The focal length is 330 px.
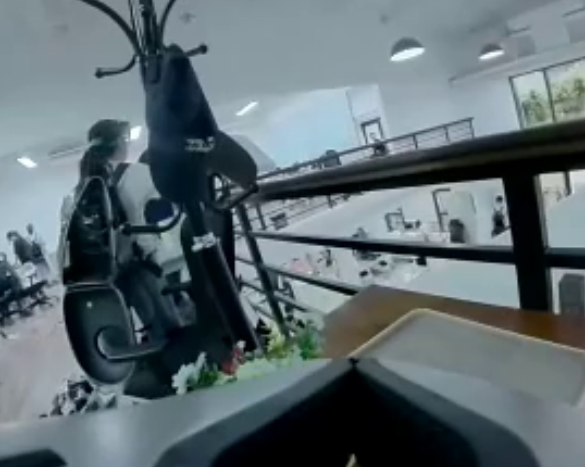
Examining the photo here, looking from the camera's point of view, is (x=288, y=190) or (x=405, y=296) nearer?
(x=405, y=296)

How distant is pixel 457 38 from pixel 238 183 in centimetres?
627.7

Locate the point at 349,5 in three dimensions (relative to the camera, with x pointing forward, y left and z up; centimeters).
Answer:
(419.7, -74.5, 342.1)

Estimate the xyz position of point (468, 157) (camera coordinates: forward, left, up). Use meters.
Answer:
(0.528, -0.317, 0.136)

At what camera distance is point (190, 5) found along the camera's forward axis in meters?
3.421

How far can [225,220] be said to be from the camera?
1211 mm

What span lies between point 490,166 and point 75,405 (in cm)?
236.1

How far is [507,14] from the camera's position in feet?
13.196

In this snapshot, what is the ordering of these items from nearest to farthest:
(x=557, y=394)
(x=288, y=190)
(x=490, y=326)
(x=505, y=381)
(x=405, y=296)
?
(x=557, y=394)
(x=505, y=381)
(x=490, y=326)
(x=405, y=296)
(x=288, y=190)

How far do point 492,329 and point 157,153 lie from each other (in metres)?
0.589

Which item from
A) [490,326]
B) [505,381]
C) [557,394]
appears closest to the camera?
[557,394]

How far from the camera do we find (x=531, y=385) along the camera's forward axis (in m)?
0.302

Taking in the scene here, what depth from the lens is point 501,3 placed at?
3.920 metres

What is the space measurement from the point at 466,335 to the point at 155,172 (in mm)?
553

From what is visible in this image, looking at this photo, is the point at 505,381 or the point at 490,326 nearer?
the point at 505,381

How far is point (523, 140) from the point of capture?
0.435 metres

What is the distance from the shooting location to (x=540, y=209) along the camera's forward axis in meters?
0.463

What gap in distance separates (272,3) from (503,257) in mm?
4532

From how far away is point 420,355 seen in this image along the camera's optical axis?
0.441 m

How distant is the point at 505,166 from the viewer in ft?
1.552

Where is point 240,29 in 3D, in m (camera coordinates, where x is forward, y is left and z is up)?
(3.927, 0.775, 2.685)

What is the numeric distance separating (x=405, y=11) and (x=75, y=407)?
6133 millimetres

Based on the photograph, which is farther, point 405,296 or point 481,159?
point 405,296
